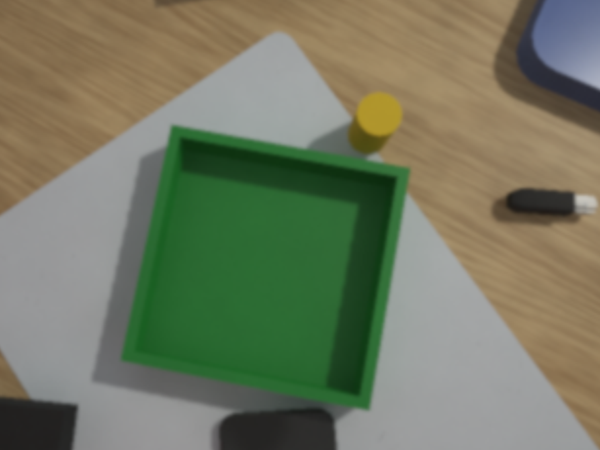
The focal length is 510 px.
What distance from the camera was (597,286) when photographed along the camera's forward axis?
374mm

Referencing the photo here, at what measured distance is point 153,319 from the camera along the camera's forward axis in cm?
33.8

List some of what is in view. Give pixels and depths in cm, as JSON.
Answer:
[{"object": "tray", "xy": [268, 267], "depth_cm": 35.3}, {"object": "plug", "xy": [550, 202], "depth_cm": 36.8}, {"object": "cylinder", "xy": [374, 122], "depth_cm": 34.6}, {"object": "block", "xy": [6, 433], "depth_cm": 29.2}]

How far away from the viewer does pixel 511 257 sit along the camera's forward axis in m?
0.37

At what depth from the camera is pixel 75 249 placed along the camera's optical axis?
1.136 feet

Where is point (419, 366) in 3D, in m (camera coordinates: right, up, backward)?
(0.080, -0.098, -0.351)

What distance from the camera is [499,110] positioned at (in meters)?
0.40

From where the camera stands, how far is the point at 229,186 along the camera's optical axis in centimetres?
36.2

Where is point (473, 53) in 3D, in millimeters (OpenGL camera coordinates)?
(123, 122, -403)

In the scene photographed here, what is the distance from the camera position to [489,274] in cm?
36.9

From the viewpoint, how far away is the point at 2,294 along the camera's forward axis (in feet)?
1.10
